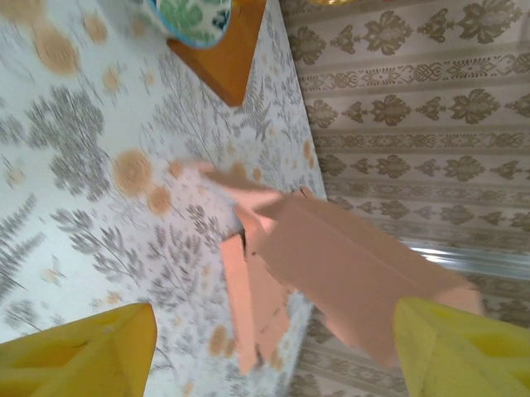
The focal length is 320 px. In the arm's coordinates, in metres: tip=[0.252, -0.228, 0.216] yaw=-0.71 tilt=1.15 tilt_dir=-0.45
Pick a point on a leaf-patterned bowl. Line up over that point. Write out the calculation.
Leaf-patterned bowl: at (197, 22)
Where the gripper would land: left of the picture
Error right in the picture ≈ 0.192 m
Error up in the picture ≈ 0.153 m
Picture right, in the arm's axes = (cos(yaw), sin(yaw)) = (cos(-0.71), sin(-0.71)) = (0.758, -0.652)
Picture up, in the arm's axes = (-sin(yaw), cos(yaw)) = (0.652, 0.758)
Move = error right * picture right + error up * picture up = 0.192 * (0.758, -0.652) + 0.153 * (0.652, 0.758) = (0.245, -0.009) m
New position = tip + move = (0.252, -0.228) + (0.245, -0.009) = (0.497, -0.237) m
Distance to move = sqrt(0.245^2 + (-0.009)^2) = 0.245 m
Lined up to begin with (within 0.02 m)? 0.245 >= 0.02, so no
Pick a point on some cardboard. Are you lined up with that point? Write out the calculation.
Cardboard: at (358, 280)
Where the gripper would land: left of the picture
Error right in the picture ≈ 0.092 m
Error up in the picture ≈ -0.029 m
Picture right, in the arm's axes = (cos(yaw), sin(yaw)) = (cos(-0.71), sin(-0.71)) = (0.758, -0.652)
Picture up, in the arm's axes = (-sin(yaw), cos(yaw)) = (0.652, 0.758)
Move = error right * picture right + error up * picture up = 0.092 * (0.758, -0.652) + (-0.029) * (0.652, 0.758) = (0.051, -0.082) m
New position = tip + move = (0.252, -0.228) + (0.051, -0.082) = (0.303, -0.310) m
Distance to move = sqrt(0.051^2 + (-0.082)^2) = 0.097 m
Lined up (within 0.02 m)? 0.097 >= 0.02, so no
